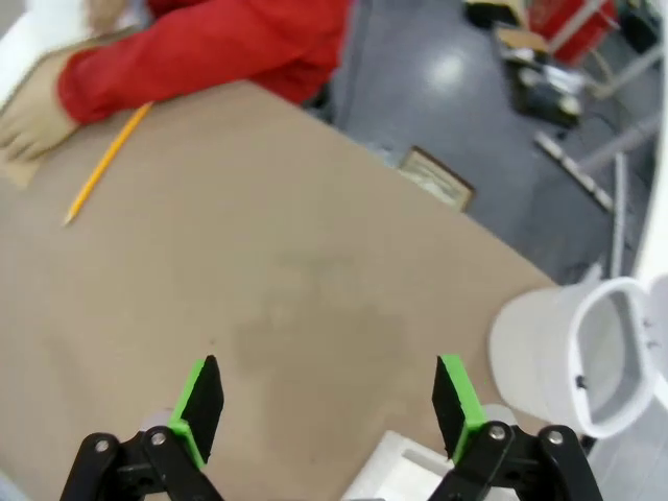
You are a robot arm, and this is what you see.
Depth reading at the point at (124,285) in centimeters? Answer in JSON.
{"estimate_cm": 34.6}

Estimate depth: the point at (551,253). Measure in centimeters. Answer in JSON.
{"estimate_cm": 137.7}

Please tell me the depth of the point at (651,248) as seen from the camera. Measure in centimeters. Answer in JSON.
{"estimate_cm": 44.8}

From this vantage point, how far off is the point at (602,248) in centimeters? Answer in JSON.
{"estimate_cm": 142.5}

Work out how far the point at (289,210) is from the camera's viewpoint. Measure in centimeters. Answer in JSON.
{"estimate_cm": 37.6}

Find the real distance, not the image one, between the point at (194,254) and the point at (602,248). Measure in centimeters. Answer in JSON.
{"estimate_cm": 172.7}

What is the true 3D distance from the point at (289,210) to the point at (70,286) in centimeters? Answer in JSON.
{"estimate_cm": 25.3}

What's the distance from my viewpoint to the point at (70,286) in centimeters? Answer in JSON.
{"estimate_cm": 33.8}

